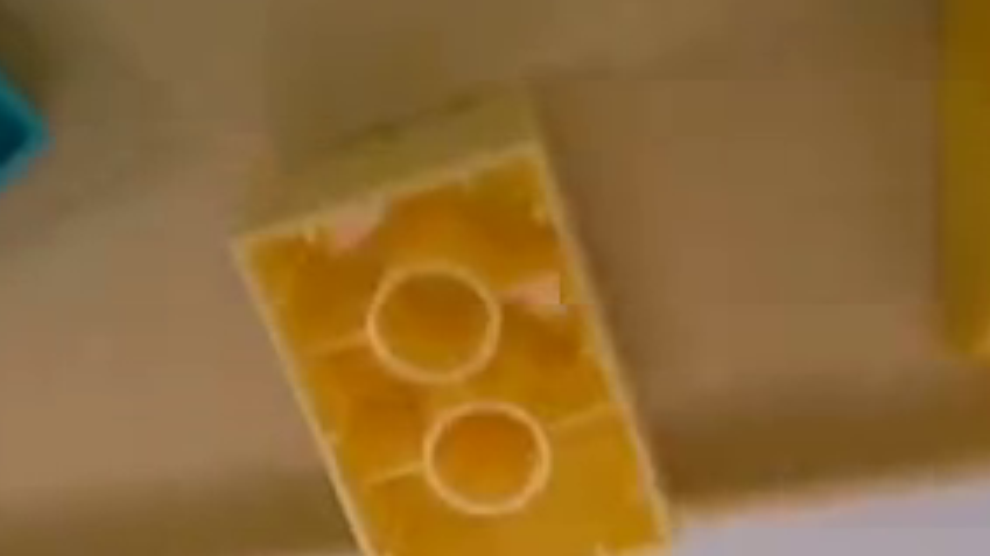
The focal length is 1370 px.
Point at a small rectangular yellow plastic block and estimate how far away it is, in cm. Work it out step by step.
Position in the image: (456, 375)
Endpoints: (309, 422), (601, 316)
Size in pixels = √((601 - 309)² + (422 - 316)²) = 311 px
Actual size ≈ 3.2 cm
Distance = focal length × actual size / size in pixels = 1370 × 3.2 / 311 = 14.1 cm
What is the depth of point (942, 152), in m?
0.147
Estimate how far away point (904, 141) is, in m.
0.149
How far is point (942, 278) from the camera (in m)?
0.151
